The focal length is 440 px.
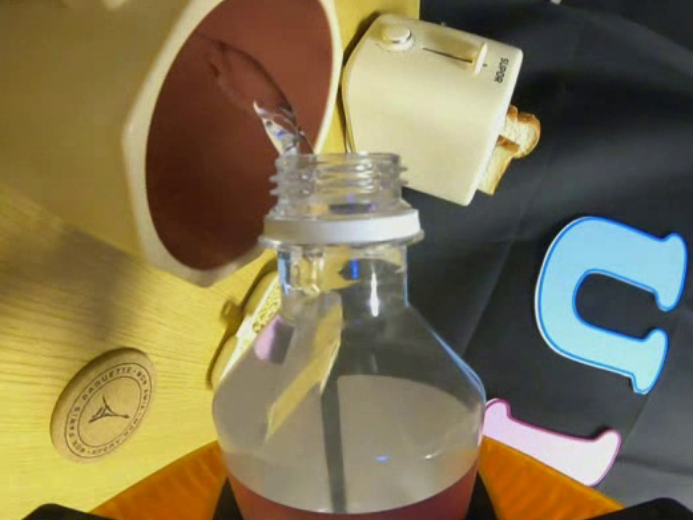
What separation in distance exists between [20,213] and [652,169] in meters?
0.938

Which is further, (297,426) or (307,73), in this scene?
(307,73)

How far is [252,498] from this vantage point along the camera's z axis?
8.5cm

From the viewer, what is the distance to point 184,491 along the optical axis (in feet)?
0.311

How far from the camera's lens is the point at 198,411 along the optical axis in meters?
0.341

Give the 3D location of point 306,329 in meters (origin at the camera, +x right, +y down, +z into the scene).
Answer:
(-0.008, 0.016, 0.087)

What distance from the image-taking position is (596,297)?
63.9 centimetres

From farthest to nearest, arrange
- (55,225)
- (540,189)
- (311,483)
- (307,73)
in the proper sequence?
(540,189) > (55,225) > (307,73) > (311,483)

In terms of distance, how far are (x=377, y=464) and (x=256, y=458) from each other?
2.5 centimetres

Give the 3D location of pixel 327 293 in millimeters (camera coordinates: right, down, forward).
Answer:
(-4, 8, 86)

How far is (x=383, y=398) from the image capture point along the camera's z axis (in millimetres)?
80

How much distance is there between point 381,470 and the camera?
0.251 ft

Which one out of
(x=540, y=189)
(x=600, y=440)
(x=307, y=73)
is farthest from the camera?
(x=540, y=189)

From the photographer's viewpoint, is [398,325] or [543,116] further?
[543,116]

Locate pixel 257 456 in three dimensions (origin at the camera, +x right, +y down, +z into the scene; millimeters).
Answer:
(-19, 47, 81)

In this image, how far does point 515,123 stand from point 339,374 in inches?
16.89

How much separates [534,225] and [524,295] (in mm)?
139

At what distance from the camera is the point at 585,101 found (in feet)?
2.457

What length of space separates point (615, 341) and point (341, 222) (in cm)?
71.6

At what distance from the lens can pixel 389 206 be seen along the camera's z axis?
8.6cm

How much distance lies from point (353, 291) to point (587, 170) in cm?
78.3

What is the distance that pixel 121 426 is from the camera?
0.741 feet
